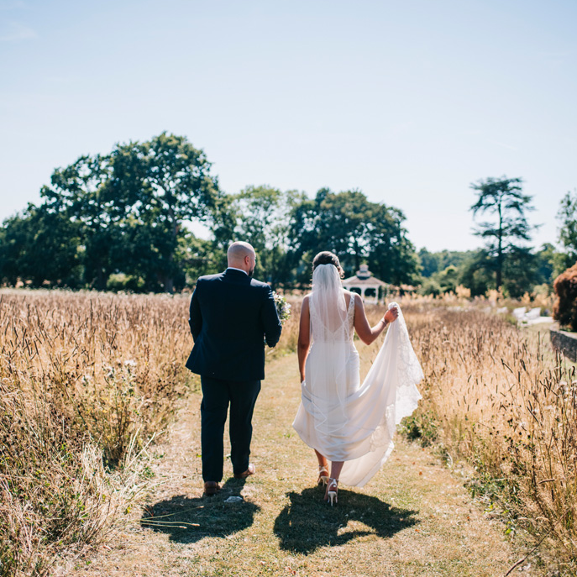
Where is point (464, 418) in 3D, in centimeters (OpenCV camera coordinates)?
(212, 157, 519)

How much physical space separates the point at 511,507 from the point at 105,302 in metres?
12.0

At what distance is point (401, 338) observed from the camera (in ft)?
14.5

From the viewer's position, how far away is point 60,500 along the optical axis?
2962 millimetres

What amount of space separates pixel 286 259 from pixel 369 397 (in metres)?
49.8

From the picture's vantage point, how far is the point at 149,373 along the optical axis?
5960 mm

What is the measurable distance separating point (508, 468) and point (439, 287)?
53.1 metres

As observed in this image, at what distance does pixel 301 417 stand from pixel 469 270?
50.5 metres

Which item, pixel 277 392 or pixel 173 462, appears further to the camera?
pixel 277 392

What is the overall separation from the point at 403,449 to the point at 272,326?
9.58ft

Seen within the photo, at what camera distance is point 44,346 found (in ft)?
15.5

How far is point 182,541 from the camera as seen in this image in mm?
3232

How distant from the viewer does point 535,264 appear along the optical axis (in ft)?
156

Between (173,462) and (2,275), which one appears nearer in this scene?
(173,462)

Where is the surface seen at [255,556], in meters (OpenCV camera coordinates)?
(-0.24, 1.94, 3.12)

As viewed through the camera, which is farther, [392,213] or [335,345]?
[392,213]

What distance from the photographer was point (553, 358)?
499 centimetres

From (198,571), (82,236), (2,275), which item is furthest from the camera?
(2,275)

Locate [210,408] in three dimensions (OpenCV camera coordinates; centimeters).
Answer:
(-75, 115, 411)

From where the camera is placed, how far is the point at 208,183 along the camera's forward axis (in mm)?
41374

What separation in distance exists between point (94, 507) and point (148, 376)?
113 inches

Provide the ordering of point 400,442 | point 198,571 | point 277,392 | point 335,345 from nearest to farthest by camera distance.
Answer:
point 198,571 < point 335,345 < point 400,442 < point 277,392

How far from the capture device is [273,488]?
170 inches
